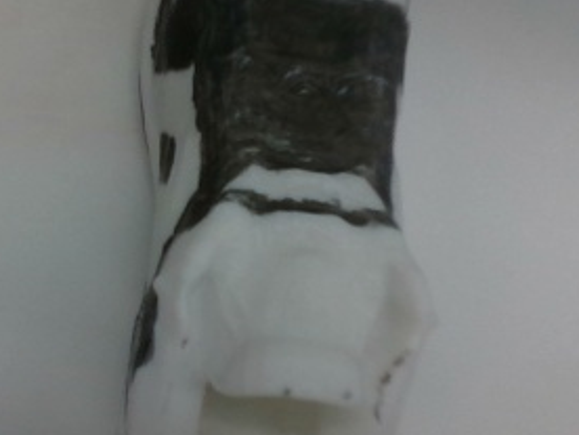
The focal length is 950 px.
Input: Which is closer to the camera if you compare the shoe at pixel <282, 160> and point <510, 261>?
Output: shoe at pixel <282, 160>
